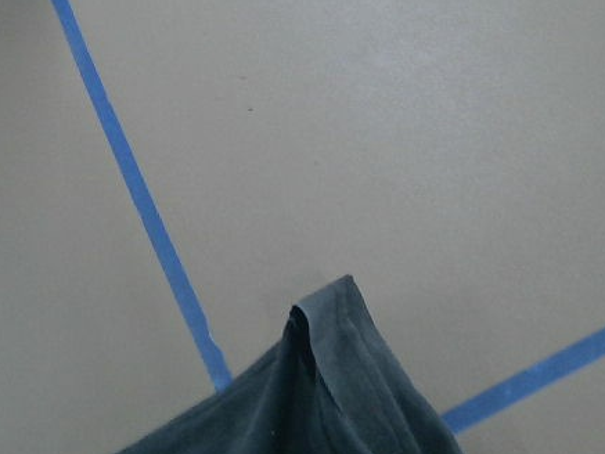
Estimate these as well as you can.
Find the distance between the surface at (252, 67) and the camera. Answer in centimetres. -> 36.2
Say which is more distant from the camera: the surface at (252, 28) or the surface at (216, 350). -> surface at (252, 28)
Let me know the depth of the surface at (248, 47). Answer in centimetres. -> 36.7
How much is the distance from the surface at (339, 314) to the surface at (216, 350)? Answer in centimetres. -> 6.4
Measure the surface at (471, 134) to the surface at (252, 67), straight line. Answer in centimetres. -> 12.7
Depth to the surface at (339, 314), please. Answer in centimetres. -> 28.9
